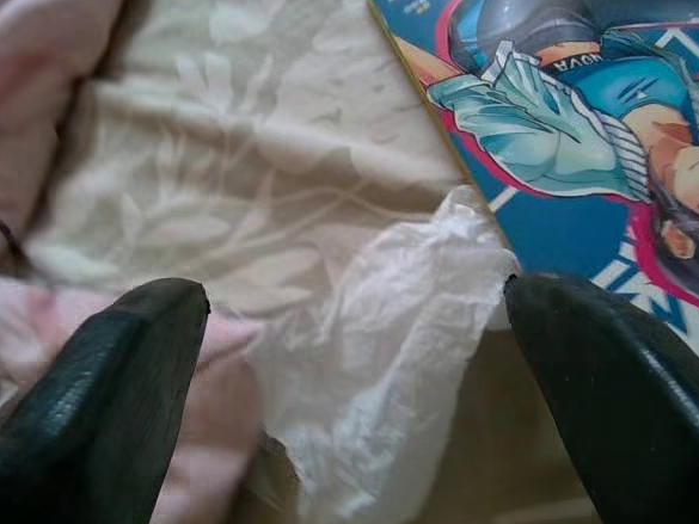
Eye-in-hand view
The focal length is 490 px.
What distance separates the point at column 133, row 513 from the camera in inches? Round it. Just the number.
3
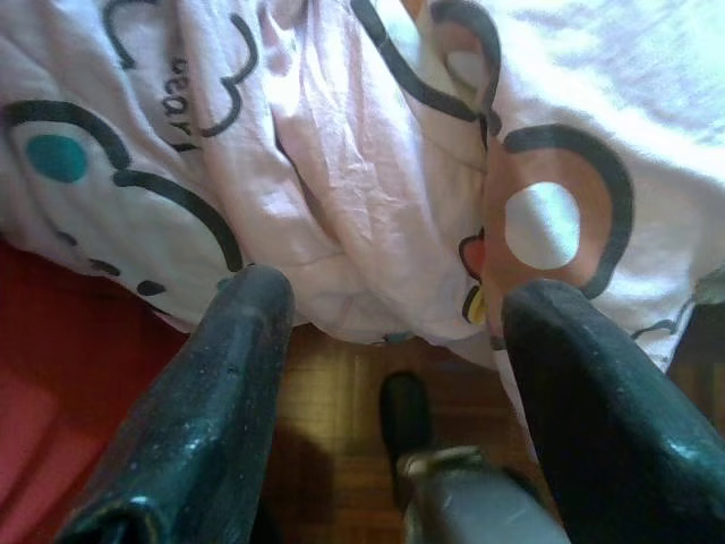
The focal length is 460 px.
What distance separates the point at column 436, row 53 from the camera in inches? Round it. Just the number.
8
